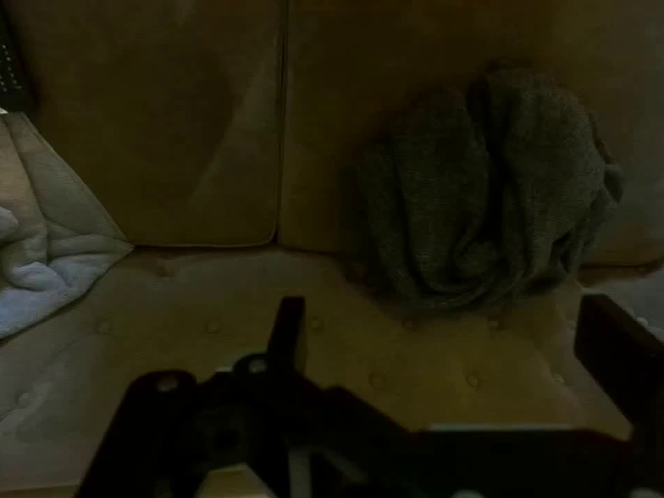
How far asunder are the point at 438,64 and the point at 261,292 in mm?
455

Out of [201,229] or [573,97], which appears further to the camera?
[201,229]

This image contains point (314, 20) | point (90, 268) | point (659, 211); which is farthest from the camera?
point (659, 211)

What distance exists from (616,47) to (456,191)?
1.159 feet

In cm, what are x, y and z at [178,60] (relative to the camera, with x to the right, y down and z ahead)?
(-20.9, -25.7, 70.0)

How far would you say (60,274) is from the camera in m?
0.78

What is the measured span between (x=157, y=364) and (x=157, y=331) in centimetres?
5.9

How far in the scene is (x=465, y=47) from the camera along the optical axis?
0.74 meters

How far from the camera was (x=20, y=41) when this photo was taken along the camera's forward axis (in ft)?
2.11

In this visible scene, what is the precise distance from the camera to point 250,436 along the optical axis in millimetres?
116

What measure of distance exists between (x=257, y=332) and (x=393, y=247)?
0.25m

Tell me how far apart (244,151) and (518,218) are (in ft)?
1.39

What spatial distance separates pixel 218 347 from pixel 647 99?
0.80 metres

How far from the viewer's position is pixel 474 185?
706 mm

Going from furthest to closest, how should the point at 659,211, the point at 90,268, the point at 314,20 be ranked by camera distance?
the point at 659,211, the point at 90,268, the point at 314,20

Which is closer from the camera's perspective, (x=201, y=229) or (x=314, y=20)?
(x=314, y=20)

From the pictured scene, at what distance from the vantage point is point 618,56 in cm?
78.0

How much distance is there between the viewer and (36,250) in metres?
0.76

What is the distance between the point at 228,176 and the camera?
813 millimetres

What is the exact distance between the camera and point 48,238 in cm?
78.0

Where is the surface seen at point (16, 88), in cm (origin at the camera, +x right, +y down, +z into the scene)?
(-38.9, -19.8, 64.2)

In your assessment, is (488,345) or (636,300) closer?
(488,345)

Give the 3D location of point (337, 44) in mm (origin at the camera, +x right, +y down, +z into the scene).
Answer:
(8, -294, 732)
